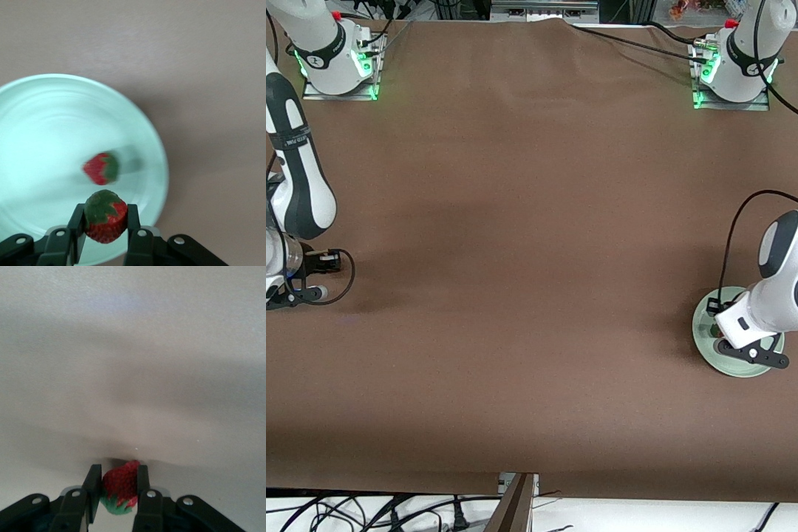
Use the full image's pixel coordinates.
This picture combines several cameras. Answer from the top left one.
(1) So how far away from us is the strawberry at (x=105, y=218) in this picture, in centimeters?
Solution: The strawberry at (x=105, y=218) sits about 13.2 cm away.
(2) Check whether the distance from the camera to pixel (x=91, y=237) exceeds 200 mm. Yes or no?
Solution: no
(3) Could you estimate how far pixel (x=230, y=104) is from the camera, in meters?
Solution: 0.219 m or so.
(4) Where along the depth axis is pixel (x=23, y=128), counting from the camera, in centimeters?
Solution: Approximately 20.5 cm.
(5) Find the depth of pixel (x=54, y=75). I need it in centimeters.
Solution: I'd estimate 17.7 cm.
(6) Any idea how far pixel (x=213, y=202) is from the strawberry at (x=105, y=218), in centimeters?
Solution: approx 15.5 cm
